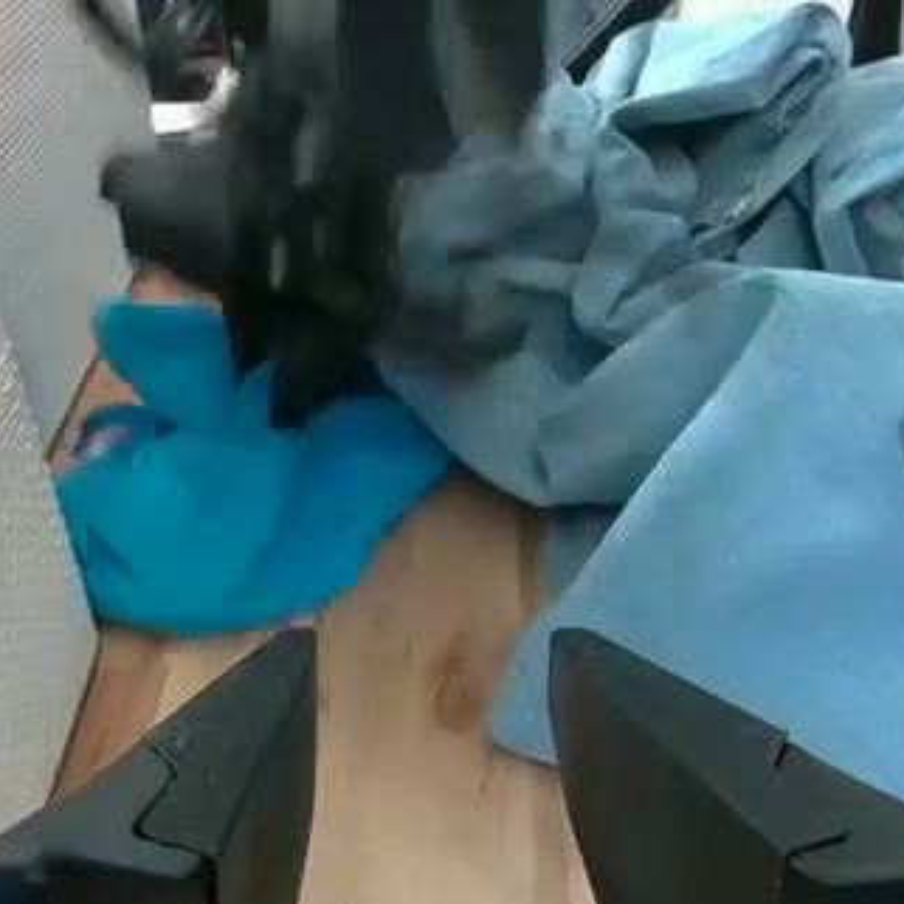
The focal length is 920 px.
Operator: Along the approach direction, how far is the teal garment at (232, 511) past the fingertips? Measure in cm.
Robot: 26.2 cm
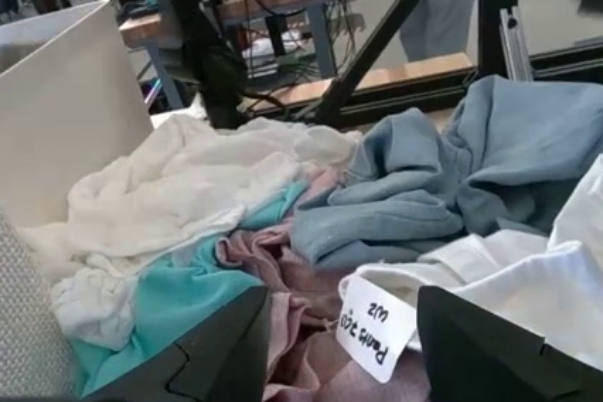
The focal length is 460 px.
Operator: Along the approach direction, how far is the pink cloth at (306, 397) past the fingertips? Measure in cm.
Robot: 7.0 cm
